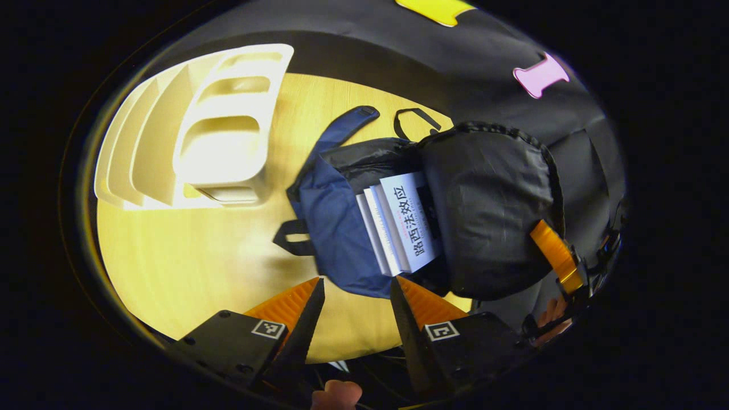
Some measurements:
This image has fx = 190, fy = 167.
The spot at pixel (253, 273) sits 22.6 centimetres from the camera.
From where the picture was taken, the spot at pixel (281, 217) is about 26.5 centimetres away.
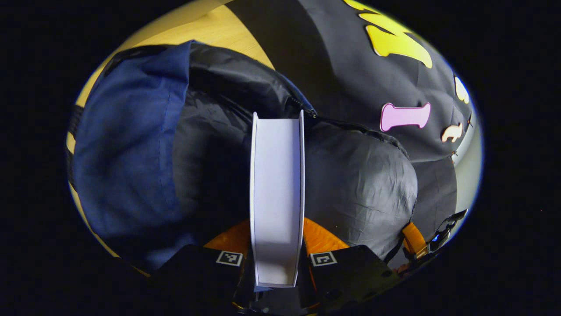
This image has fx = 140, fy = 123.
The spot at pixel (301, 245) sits 8.5 centimetres from the camera.
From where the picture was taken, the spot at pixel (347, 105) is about 44.0 centimetres away.
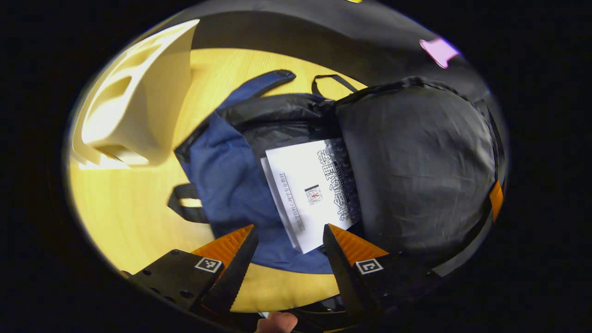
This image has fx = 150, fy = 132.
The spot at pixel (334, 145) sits 21.9 centimetres from the camera.
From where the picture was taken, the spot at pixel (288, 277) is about 18.6 centimetres away.
